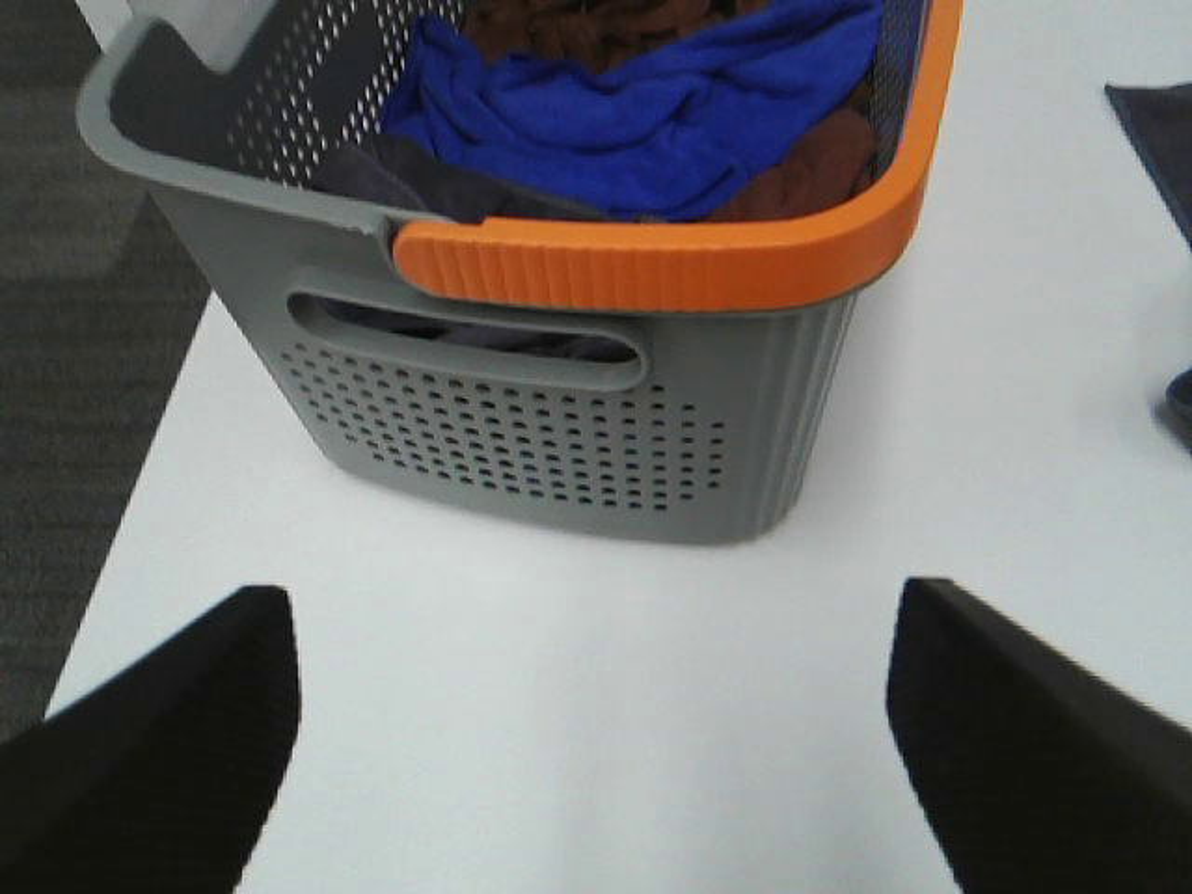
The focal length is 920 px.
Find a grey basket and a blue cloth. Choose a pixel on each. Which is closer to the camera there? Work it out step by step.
Grey basket: pixel (680, 442), depth: about 32.7 cm
Blue cloth: pixel (660, 135), depth: about 50.0 cm
Depths: 32.7 < 50.0
Closer: grey basket
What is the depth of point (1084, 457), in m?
0.416
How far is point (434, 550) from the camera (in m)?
0.412
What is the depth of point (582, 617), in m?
0.388
